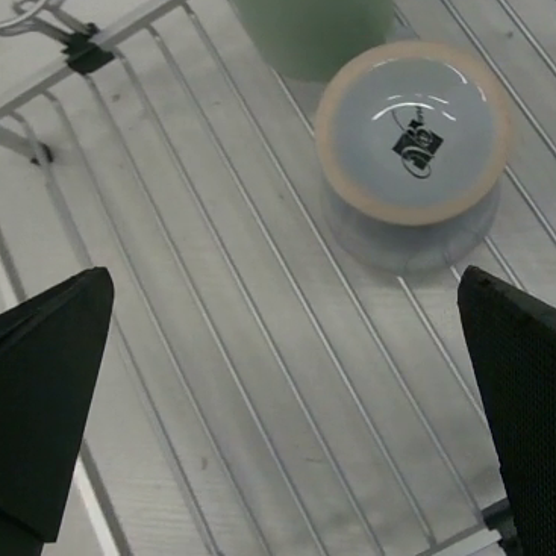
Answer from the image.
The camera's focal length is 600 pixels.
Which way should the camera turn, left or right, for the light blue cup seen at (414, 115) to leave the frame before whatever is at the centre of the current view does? Left.
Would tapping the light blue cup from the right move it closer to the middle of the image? Yes.
